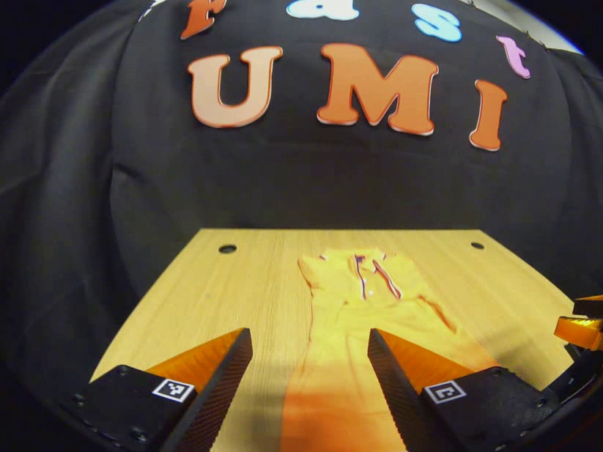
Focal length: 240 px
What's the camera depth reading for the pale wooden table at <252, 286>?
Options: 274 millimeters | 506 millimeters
506 millimeters
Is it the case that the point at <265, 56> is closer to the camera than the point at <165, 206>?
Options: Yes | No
Yes
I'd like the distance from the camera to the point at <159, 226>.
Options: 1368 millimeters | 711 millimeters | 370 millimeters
711 millimeters
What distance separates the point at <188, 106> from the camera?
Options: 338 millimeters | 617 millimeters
617 millimeters
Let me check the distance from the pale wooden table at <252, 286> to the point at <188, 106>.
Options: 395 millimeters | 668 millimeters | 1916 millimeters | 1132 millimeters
668 millimeters
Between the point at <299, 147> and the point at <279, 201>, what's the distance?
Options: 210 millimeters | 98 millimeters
210 millimeters
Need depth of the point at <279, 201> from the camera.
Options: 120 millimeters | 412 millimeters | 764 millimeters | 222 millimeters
764 millimeters
